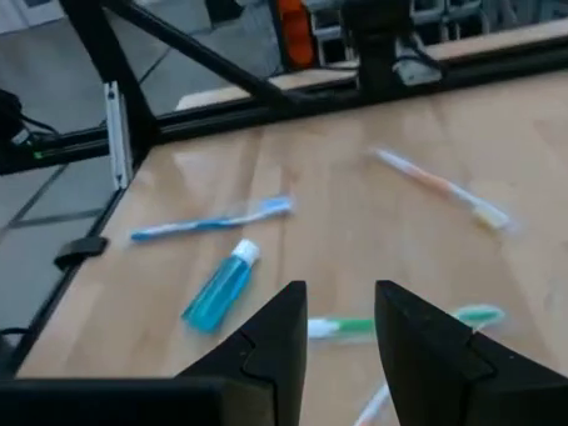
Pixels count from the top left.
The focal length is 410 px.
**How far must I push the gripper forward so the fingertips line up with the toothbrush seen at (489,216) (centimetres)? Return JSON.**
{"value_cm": 24.6}

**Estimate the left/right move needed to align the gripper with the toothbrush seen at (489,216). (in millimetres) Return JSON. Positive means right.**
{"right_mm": 158}

